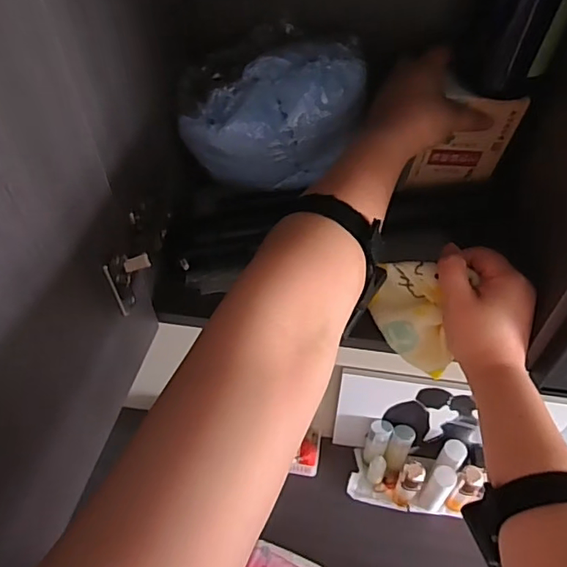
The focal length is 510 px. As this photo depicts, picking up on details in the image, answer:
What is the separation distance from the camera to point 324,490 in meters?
1.16

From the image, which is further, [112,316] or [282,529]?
[282,529]

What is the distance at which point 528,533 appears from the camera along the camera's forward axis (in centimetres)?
30.6

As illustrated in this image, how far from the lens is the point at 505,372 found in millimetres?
375

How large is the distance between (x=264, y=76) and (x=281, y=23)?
79mm

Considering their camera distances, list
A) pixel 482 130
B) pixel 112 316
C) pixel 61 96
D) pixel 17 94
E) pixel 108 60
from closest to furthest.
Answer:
1. pixel 17 94
2. pixel 61 96
3. pixel 108 60
4. pixel 112 316
5. pixel 482 130

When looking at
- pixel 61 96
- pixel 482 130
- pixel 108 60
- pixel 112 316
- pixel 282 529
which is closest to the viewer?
pixel 61 96

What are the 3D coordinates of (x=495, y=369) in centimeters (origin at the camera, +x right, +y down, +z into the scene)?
(15.8, 6.4, 38.0)

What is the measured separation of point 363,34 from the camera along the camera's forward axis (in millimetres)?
484

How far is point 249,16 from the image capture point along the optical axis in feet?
1.60

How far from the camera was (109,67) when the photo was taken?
13.83 inches

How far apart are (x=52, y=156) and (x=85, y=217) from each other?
0.169 ft

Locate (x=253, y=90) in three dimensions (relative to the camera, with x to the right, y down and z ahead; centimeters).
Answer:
(-2.7, -17.3, 45.7)

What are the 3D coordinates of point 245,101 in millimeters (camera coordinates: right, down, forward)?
(-34, -163, 456)

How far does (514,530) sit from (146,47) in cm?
43.7

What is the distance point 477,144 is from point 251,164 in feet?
0.72

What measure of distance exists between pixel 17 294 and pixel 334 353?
0.19 meters

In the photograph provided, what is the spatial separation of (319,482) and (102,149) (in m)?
1.01

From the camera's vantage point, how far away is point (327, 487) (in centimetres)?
116.1

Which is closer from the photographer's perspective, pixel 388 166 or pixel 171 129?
pixel 388 166

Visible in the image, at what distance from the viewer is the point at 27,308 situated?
0.957 ft

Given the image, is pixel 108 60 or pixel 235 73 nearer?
pixel 108 60

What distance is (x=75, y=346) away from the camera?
0.34 m
